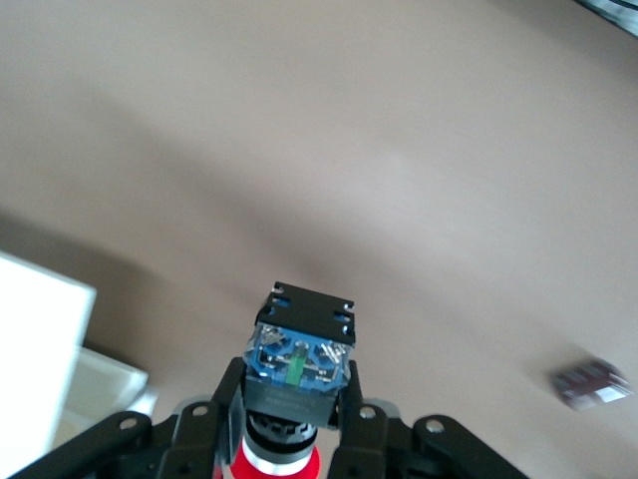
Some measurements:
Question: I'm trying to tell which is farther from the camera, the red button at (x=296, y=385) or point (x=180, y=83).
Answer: point (x=180, y=83)

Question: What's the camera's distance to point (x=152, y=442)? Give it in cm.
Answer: 11

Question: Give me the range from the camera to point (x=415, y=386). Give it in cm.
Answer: 40

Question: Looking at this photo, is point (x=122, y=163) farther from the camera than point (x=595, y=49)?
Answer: yes

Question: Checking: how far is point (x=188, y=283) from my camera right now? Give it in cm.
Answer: 42

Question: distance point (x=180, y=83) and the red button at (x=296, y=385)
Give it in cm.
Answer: 37

